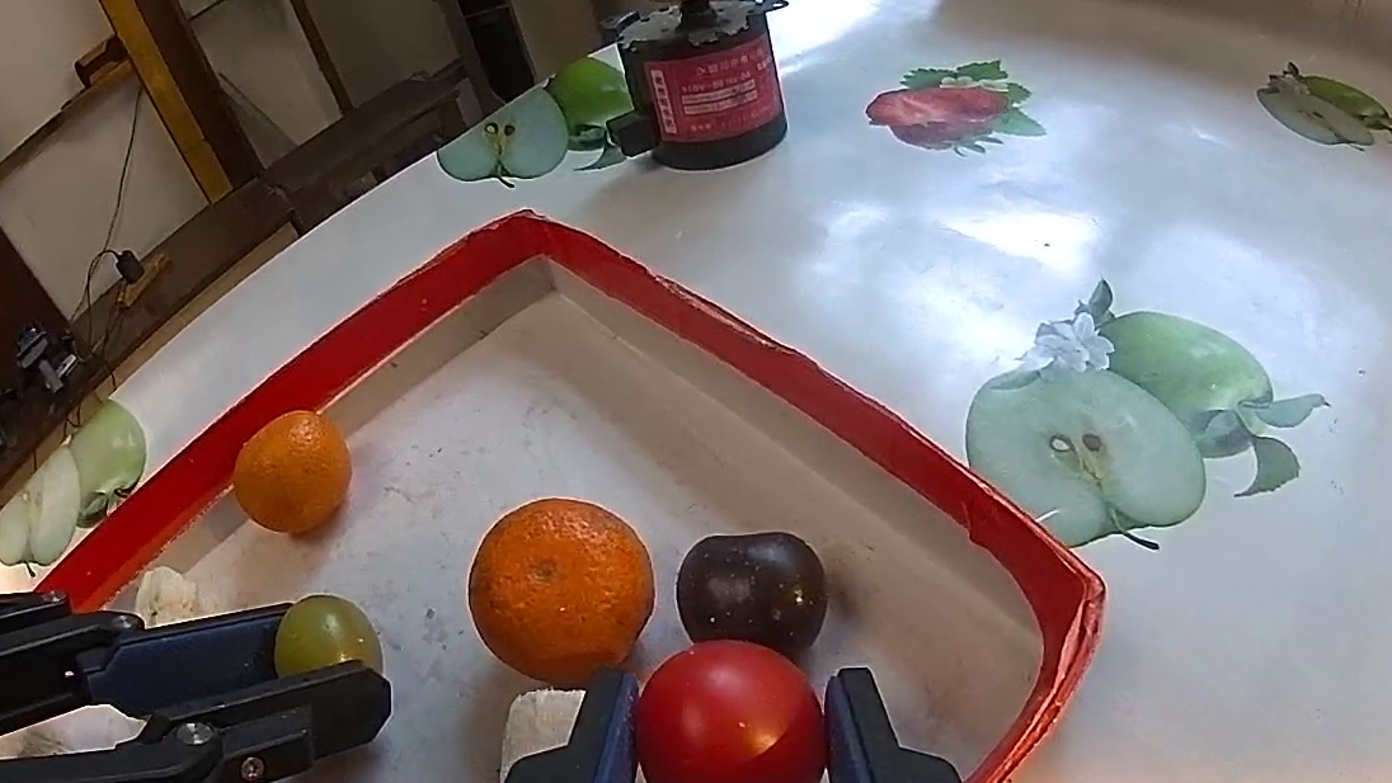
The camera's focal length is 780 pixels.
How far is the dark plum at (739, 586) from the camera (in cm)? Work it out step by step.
Actual size ≈ 2.8 cm
Opposite edges: (678, 574), (827, 604)
Size in pixels = √((827 - 678)² + (604 - 574)²) = 152 px
Distance from the camera = focal length × actual size / size in pixels = 780 × 2.8 / 152 = 14.4 cm
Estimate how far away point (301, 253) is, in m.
0.273
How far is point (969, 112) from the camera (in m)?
0.279
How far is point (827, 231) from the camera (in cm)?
24.3
